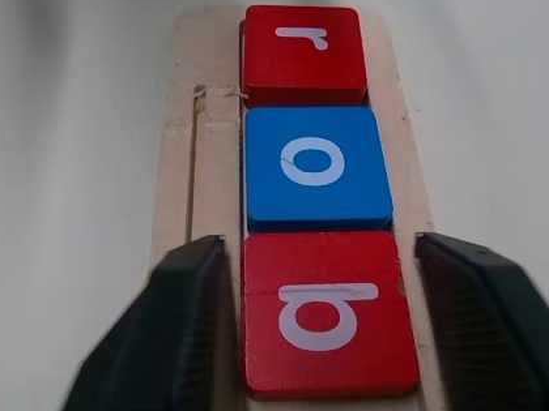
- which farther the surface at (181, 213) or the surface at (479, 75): surface at (479, 75)
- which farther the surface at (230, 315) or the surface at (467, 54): surface at (467, 54)
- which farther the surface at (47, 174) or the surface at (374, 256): surface at (47, 174)
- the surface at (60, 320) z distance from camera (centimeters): 11
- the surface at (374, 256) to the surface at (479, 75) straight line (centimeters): 8
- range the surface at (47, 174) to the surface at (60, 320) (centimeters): 4
